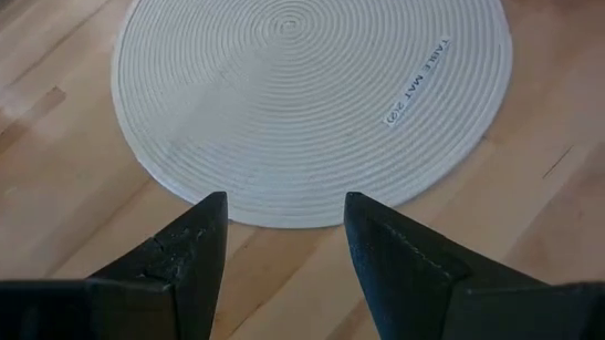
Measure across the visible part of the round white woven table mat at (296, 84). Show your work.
Physical size ~ 35.1 cm
Edges: (112, 84), (508, 84)
Apparent size = 508 - 112 = 396 px
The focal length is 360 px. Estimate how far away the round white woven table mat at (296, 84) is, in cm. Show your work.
Depth = focal length * physical size / apparent size = 360 * 35.1 / 396 = 31.9 cm
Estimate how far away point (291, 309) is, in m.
0.25
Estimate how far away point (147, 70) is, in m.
0.36
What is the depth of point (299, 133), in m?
0.30
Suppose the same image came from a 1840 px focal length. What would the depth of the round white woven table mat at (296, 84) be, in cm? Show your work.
Depth = focal length * physical size / apparent size = 1840 * 35.1 / 396 = 163.1 cm
